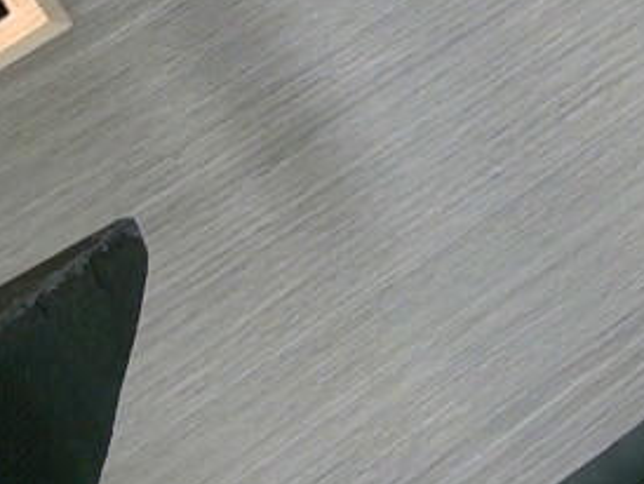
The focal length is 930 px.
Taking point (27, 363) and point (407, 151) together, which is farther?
point (407, 151)

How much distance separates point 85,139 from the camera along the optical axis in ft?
0.990

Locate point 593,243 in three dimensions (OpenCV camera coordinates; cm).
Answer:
(10.0, 0.1, 33.3)

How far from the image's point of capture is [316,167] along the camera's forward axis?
12.35 inches

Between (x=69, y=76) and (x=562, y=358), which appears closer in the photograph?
(x=69, y=76)

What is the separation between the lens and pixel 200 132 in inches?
12.06

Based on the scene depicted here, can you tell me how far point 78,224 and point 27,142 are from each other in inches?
1.19

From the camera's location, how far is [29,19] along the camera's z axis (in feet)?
0.793

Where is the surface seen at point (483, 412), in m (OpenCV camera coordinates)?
(0.059, 0.061, 0.340)

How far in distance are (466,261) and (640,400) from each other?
0.091m

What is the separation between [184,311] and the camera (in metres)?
0.317

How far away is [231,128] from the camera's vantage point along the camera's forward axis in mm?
307

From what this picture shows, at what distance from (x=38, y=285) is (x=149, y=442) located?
0.216 m

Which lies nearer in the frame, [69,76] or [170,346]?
[69,76]

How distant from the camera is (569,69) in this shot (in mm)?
319

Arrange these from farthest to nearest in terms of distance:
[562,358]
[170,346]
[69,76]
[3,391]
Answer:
[562,358], [170,346], [69,76], [3,391]

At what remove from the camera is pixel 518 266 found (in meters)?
0.331

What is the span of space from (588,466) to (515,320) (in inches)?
2.61

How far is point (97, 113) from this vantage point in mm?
301

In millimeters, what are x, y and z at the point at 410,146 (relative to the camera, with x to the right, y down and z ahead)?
(31, -33, 316)

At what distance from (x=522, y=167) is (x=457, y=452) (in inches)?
4.15

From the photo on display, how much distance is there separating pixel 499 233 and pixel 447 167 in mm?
31

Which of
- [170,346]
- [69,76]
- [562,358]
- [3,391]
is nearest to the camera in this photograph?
[3,391]
